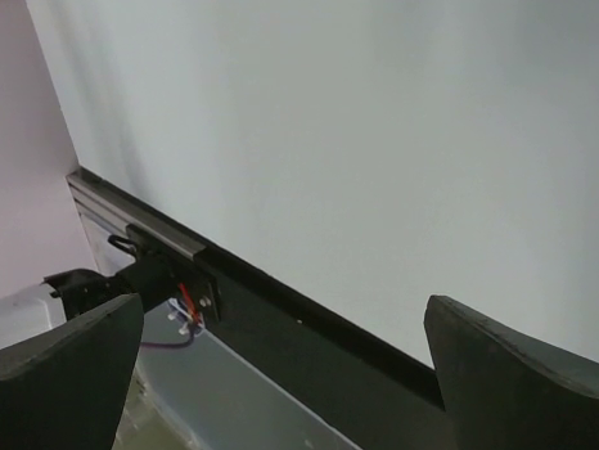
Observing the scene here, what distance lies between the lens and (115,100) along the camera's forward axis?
0.566 meters

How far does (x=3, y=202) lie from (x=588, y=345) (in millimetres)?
779

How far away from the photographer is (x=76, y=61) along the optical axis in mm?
602

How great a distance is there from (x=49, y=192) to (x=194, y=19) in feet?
1.715

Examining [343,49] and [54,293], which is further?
[54,293]

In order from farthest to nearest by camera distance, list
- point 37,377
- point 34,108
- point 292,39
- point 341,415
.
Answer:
point 34,108 > point 341,415 > point 292,39 > point 37,377

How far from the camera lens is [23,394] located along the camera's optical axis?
0.272 ft

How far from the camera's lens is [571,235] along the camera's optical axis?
0.862 ft

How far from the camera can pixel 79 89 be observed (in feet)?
2.085

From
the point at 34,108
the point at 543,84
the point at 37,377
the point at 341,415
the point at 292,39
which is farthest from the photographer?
the point at 34,108

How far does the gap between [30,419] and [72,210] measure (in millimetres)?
817

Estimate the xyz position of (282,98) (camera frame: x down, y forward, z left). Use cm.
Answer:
(-9.5, 36.8, 1.3)

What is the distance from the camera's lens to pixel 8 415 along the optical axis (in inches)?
3.11

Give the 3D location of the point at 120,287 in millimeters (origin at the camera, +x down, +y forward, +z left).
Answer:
(74, 561, 209)

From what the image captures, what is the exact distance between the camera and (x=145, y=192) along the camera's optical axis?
61.8 centimetres

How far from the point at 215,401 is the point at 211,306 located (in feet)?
0.825

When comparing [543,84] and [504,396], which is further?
[543,84]

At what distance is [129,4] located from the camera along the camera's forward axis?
0.449m

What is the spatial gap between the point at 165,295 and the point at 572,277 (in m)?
0.468

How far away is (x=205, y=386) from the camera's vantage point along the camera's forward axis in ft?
2.499

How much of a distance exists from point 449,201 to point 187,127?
27.9 cm

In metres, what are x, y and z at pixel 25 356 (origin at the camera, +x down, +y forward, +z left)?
(0.025, 0.089, 0.051)

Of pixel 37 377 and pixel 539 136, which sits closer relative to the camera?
pixel 37 377
